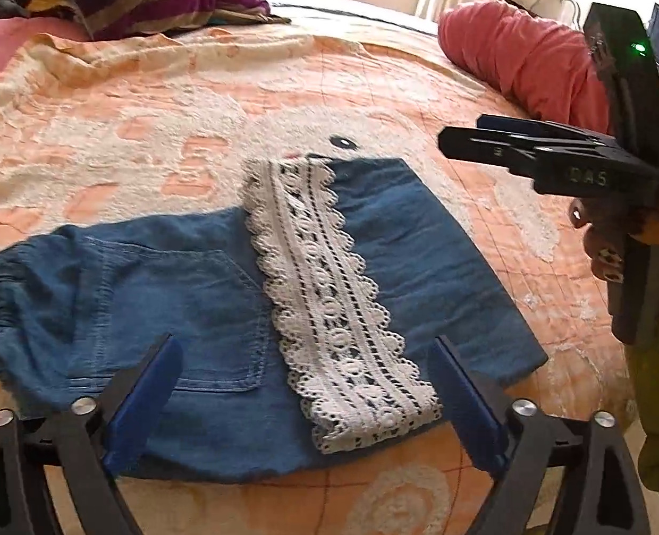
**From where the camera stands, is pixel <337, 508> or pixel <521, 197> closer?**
Pixel <337, 508> sits closer.

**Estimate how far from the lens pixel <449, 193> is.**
Roughly 0.34 m.

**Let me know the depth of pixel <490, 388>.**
The camera is 0.08 m from pixel <490, 388>.

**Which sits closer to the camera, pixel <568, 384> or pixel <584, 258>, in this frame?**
Pixel <568, 384> is closest.

